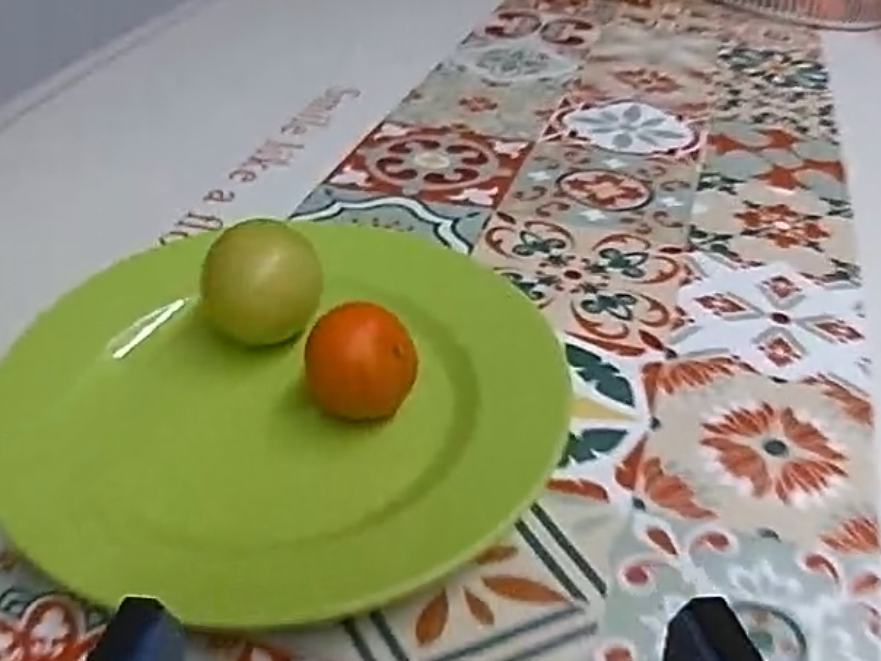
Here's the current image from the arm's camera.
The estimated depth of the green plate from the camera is 29.4 cm.
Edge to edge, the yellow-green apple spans 4.8 cm.
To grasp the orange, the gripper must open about 4.1 cm.
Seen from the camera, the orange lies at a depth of 31.5 cm.
